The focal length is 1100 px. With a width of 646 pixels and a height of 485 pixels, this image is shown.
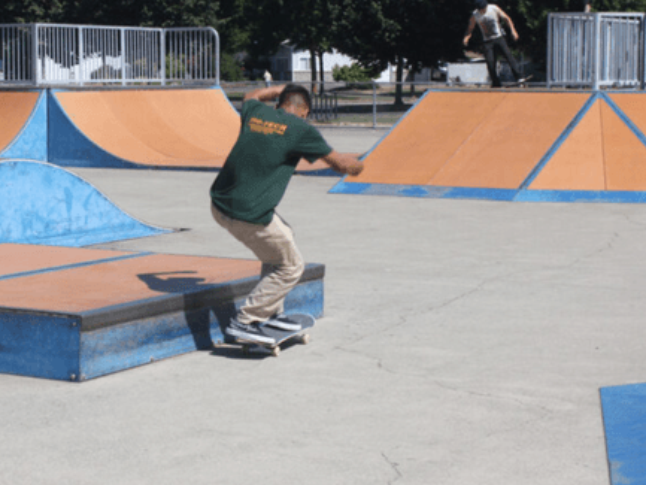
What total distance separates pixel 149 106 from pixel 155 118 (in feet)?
1.12

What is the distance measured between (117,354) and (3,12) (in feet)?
196

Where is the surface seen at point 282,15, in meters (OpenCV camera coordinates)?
(-2.17, -12.20, 59.04)

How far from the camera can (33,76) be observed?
21.9 metres

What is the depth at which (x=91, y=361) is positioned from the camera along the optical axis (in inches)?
236

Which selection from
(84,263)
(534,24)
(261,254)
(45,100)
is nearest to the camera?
(261,254)

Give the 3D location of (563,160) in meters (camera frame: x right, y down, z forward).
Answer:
(3.47, -1.19, 16.00)

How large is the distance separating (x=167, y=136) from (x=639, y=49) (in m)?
9.45

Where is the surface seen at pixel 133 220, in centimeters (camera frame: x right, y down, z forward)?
(-202, -24, 1171)

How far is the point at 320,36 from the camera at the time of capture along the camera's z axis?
57.3 meters

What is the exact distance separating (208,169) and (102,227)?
798 cm

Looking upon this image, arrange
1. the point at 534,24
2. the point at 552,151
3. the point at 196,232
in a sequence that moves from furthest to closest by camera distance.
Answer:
the point at 534,24, the point at 552,151, the point at 196,232

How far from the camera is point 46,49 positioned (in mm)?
22471

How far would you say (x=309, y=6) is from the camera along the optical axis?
58.5m

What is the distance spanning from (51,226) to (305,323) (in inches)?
193

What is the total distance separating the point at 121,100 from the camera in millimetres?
22694

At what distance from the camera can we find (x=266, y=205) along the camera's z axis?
6265 millimetres

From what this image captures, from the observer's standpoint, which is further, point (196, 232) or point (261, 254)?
point (196, 232)

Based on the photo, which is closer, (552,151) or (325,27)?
(552,151)

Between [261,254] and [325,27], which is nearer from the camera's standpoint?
[261,254]

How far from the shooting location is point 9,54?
2352 cm

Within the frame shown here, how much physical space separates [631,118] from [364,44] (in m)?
33.6

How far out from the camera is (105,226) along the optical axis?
11.4m
